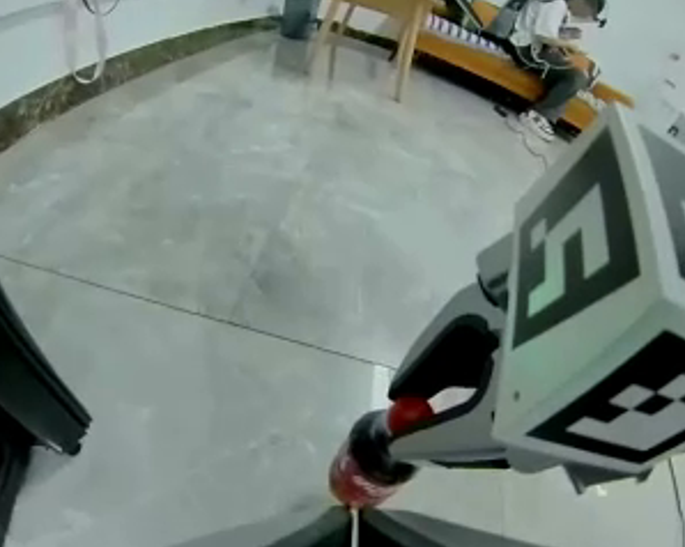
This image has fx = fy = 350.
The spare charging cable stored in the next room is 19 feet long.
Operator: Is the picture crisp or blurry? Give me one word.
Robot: Blurry
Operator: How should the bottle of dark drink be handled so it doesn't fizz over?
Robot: Gently, upright, without shaking it.
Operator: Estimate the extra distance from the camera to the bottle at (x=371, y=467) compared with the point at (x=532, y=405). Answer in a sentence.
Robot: From the viewpoint, the bottle at (x=371, y=467) is farther than the point at (x=532, y=405) by approximately 13.9 centimeters.
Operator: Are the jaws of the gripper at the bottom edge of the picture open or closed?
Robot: They look closed or nearly closed, with their tips close together.
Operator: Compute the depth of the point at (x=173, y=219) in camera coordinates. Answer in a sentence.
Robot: The range from the camera to the point at (x=173, y=219) is 58.4 centimeters.
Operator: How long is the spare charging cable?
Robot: The spare charging cable is 19 feet long.
